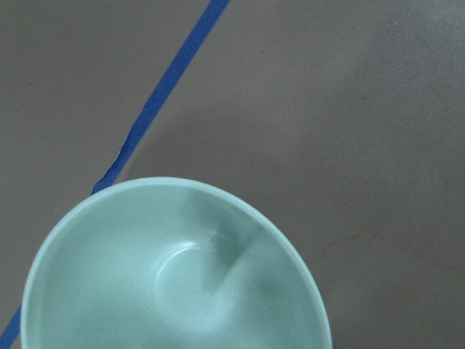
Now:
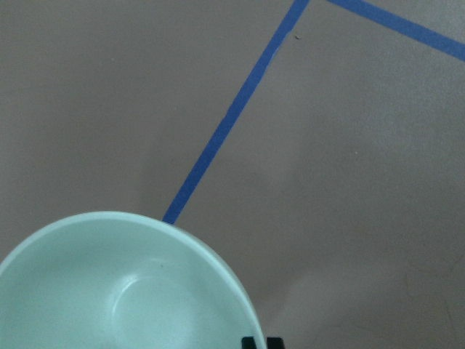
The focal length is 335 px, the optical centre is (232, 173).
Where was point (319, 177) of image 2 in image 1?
[345, 55]
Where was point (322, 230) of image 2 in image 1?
[344, 123]
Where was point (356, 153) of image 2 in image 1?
[396, 24]
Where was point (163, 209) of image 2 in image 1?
[144, 98]
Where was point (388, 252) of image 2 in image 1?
[427, 152]
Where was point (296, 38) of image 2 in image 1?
out of view
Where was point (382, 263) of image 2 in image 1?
[418, 166]
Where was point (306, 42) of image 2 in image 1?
out of view
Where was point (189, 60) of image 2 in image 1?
out of view
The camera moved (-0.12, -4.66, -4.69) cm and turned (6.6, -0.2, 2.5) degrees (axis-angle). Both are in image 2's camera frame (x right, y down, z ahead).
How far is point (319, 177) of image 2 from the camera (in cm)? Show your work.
Match in image 1: (345, 55)
Lens distortion: small
With the camera's turn undone = (345, 55) rotated by (-6.6, 0.2, -2.5) degrees = (338, 92)
Shift in y = 92 − 177 = -85 px
Pixels from centre = 92 − 173 = -81 px
Depth = (focal length × move down − pixels from centre × move ahead) / shift = (335 × (-4.66) − (-81) × (-4.69)) / (-85) = (-1561.1 − 379.89) / (-85) = -1940.99 / (-85) = 22.8 cm
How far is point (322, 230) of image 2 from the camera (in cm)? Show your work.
Match in image 1: (344, 123)
Lens distortion: small
With the camera's turn undone = (344, 123) rotated by (-6.6, 0.2, -2.5) degrees = (343, 157)
Shift in y = 157 − 230 = -73 px
Pixels from centre = 157 − 173 = -16 px
Depth = (focal length × move down − pixels from centre × move ahead) / shift = (335 × (-4.66) − (-16) × (-4.69)) / (-73) = (-1561.1 − 75.04) / (-73) = -1636.14 / (-73) = 22.4 cm
